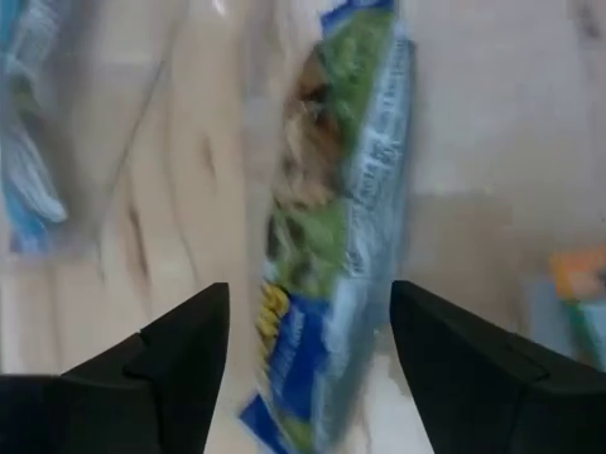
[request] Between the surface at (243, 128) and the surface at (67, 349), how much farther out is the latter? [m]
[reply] 0.028 m.
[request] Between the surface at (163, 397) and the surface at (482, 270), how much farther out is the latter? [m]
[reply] 0.055 m.
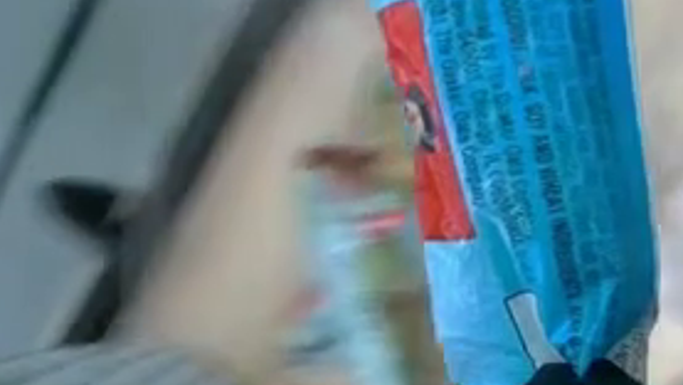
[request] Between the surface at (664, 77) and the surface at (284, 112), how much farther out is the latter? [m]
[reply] 0.125 m.
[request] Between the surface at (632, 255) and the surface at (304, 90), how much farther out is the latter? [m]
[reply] 0.346 m.
